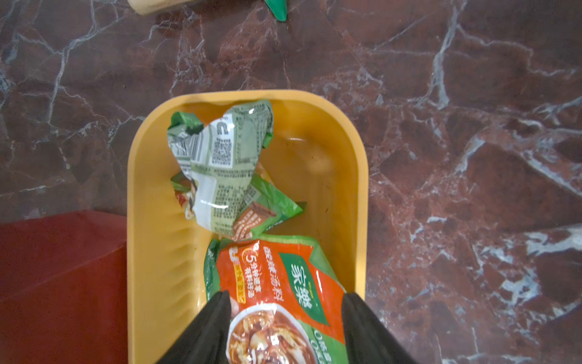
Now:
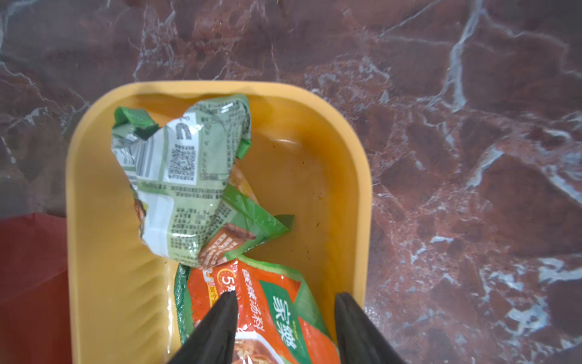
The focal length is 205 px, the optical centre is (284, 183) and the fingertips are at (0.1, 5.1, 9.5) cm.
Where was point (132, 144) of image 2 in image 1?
[184, 139]
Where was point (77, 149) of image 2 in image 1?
[137, 148]
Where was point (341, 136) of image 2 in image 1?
[344, 131]
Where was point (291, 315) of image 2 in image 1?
[307, 277]
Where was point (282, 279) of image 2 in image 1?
[298, 247]
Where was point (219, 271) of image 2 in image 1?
[244, 250]
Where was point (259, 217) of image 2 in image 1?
[278, 199]
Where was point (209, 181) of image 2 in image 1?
[243, 164]
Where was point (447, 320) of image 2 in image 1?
[447, 292]
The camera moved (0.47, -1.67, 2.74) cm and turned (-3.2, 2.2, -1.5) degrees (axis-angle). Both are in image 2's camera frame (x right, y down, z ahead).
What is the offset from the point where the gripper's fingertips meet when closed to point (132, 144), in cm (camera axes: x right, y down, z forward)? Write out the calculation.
Match in image 1: (184, 139)
Lens distortion: small
Corrected for the turn = (184, 139) rotated by (3.2, -2.2, 1.5) degrees = (174, 123)
Shift in x = 174 − 132 = 42 px
Pixels from centre = 174 − 284 = -110 px
Depth = (focal length × move right − pixels from centre × move ahead) / shift = (205 × 0.47 − (-110) × 2.74) / 42 = (96.35 − (-301.4)) / 42 = 397.75 / 42 = 9.5 cm
Right of the camera = (x − centre x) × depth / focal length = (132 − 284) × 9.5 / 205 = -7.0 cm
Down from the camera = (y − centre y) × depth / focal length = (144 − 183) × 9.5 / 205 = -1.8 cm
Offset = (right, down, depth) − fingertips = (-7.0, -1.8, 9.5) − (0.1, 5.1, 9.5) = (-7.1, -6.9, 0.0) cm
Between the fingers? no
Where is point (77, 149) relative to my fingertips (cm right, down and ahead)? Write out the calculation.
Match in image 1: (137, 148)
Lens distortion: small
Corrected for the turn = (137, 148) rotated by (3.2, -2.2, 1.5) degrees = (124, 131)
Shift in x = 124 − 77 = 47 px
Pixels from centre = 124 − 284 = -160 px
Depth = (focal length × move right − pixels from centre × move ahead) / shift = (205 × 0.47 − (-160) × 2.74) / 47 = (96.35 − (-438.4)) / 47 = 534.75 / 47 = 11.4 cm
Right of the camera = (x − centre x) × depth / focal length = (77 − 284) × 11.4 / 205 = -11.5 cm
Down from the camera = (y − centre y) × depth / focal length = (149 − 183) × 11.4 / 205 = -1.9 cm
Offset = (right, down, depth) − fingertips = (-11.5, -1.9, 11.4) − (0.1, 5.1, 9.5) = (-11.6, -7.0, 1.9) cm
Between the fingers? no
